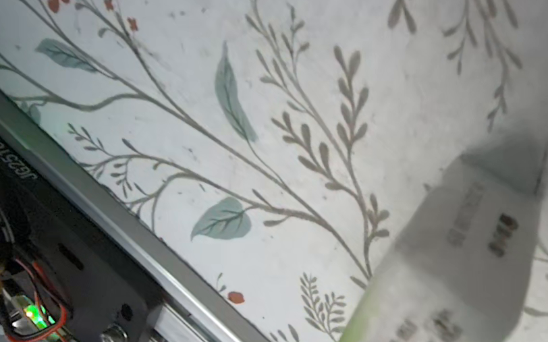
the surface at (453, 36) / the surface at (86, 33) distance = 13cm
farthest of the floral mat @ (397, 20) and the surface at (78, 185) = the surface at (78, 185)
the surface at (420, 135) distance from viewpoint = 12cm
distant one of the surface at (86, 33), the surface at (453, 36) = the surface at (86, 33)
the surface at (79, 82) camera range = 20cm
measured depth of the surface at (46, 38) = 20cm
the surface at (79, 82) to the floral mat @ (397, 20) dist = 13cm
